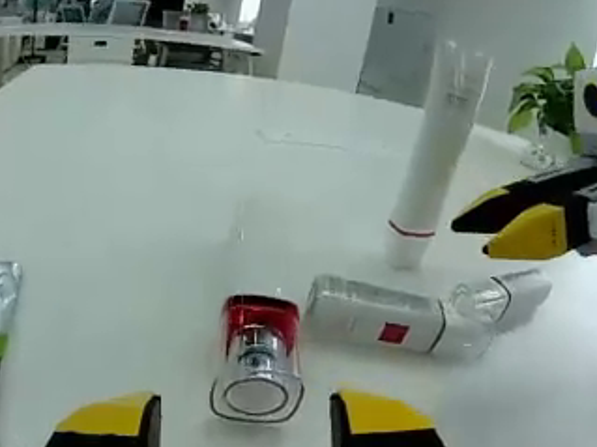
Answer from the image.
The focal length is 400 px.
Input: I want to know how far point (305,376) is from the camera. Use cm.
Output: 19.9 centimeters
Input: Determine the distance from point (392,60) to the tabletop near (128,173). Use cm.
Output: 321.4 centimeters
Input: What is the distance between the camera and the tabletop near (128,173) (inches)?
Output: 14.1 inches
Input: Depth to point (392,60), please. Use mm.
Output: 3114 millimeters
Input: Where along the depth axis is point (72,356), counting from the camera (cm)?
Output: 16.5 centimeters
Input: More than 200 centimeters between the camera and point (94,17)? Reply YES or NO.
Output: YES
